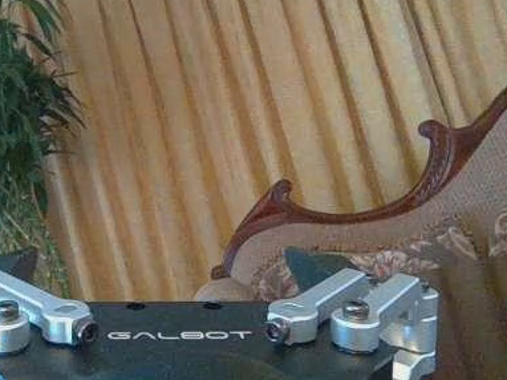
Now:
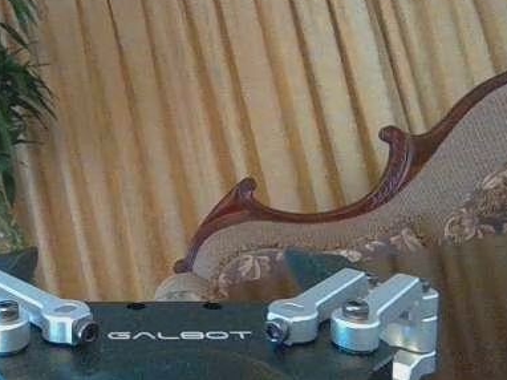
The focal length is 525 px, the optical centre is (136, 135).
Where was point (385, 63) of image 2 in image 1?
[420, 54]
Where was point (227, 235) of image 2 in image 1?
[264, 239]
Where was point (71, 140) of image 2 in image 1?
[99, 147]
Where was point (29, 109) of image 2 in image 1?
[58, 119]
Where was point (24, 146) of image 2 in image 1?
[55, 157]
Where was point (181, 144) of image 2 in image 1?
[211, 146]
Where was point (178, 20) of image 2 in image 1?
[203, 21]
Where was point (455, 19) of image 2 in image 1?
[493, 4]
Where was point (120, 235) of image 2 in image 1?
[153, 242]
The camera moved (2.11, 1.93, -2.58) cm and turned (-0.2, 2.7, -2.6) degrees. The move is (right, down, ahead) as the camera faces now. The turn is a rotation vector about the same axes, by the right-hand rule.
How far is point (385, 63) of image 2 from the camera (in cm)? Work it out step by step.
In image 1: (420, 54)
Lens distortion: small
With the camera's turn undone = (420, 54) rotated by (0.2, -2.7, 2.6) degrees = (392, 66)
Shift in x = 392 - 385 = 7 px, too small to triangulate
Depth ≈ 242.4 cm
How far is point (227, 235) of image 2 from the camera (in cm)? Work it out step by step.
In image 1: (264, 239)
Lens distortion: small
With the camera's turn undone = (264, 239) rotated by (0.2, -2.7, 2.6) degrees = (233, 241)
Shift in x = 233 - 227 = 6 px, too small to triangulate
Depth ≈ 195.4 cm
